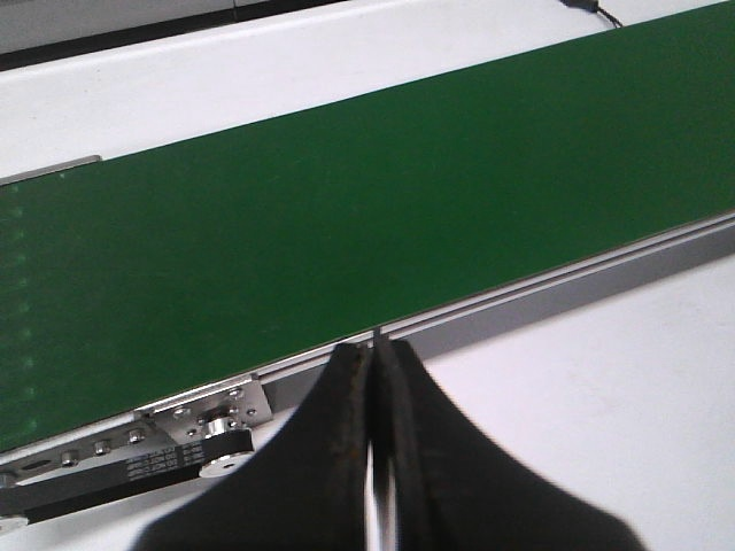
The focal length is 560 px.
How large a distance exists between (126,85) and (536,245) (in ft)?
1.142

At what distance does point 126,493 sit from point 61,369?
0.064 meters

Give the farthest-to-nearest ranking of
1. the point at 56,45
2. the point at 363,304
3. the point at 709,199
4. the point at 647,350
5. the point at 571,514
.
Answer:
the point at 56,45 → the point at 647,350 → the point at 709,199 → the point at 363,304 → the point at 571,514

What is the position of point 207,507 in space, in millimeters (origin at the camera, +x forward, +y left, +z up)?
(62, 18, -28)

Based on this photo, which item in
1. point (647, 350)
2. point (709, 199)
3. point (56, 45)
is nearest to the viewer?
point (709, 199)

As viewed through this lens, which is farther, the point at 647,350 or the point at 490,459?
the point at 647,350

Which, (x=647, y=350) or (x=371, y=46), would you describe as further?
(x=371, y=46)

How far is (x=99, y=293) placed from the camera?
0.924ft

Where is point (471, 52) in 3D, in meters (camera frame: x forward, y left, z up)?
(0.480, -0.087, 0.168)

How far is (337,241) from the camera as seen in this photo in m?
0.298

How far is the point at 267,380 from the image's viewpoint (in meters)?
0.269

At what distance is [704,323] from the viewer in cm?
34.8

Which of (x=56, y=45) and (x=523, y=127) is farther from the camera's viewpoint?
(x=56, y=45)

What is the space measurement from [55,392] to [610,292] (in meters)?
0.311

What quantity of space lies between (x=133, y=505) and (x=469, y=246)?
0.221 meters

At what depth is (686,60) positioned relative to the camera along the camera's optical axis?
363mm

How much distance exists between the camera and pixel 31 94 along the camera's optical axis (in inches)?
17.63

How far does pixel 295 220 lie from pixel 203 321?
0.235 feet

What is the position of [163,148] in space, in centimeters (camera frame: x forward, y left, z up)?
(32.9, 11.9, 5.9)

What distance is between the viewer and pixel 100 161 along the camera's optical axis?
32.4 cm

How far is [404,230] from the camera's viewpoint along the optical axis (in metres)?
0.301

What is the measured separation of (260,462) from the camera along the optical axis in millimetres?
73
